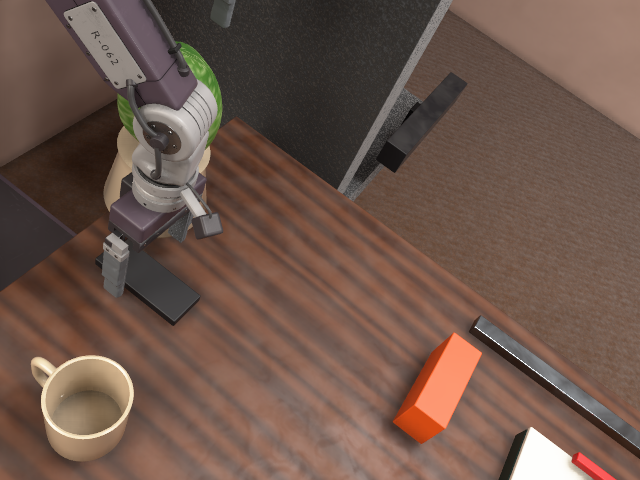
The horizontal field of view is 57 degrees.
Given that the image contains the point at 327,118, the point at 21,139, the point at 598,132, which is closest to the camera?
the point at 327,118

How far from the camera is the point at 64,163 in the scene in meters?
1.835

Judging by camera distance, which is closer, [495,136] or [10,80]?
[10,80]

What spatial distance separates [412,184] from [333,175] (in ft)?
3.948

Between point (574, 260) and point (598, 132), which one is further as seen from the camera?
point (598, 132)

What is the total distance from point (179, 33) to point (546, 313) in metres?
1.619

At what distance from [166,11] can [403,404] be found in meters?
0.827

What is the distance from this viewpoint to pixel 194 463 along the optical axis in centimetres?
70.7

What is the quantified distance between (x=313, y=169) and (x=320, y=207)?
18.1cm

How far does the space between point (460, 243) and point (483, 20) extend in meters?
1.514

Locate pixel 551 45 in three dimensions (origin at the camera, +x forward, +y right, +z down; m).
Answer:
(3.004, 1.172, -0.985)

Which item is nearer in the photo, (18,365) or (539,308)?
(18,365)

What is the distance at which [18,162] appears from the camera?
178.4 centimetres

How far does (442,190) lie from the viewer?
2.333 meters

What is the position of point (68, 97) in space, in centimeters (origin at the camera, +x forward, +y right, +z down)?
(182.0, -77.1, -43.7)

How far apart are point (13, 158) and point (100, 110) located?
1.125 feet

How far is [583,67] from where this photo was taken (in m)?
2.986

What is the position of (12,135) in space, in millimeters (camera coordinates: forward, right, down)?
(1711, -886, -301)

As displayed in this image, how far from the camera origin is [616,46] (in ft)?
9.353

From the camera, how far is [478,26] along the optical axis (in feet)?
10.305

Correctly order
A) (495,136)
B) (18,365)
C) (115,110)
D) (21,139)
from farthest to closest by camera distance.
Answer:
(495,136) → (115,110) → (21,139) → (18,365)

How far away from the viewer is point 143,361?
0.756 meters

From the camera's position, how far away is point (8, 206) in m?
1.424
